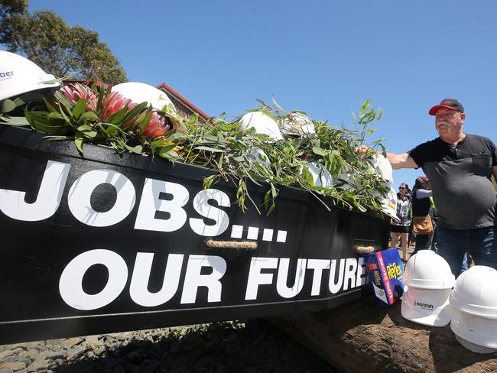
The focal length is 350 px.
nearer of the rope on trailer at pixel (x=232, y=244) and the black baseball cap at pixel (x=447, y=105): rope on trailer
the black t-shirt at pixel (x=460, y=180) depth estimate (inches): 80.7
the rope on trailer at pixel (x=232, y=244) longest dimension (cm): 18.7
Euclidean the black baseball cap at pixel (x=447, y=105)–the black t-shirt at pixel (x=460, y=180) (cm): 45.0
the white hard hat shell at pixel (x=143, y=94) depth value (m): 1.426
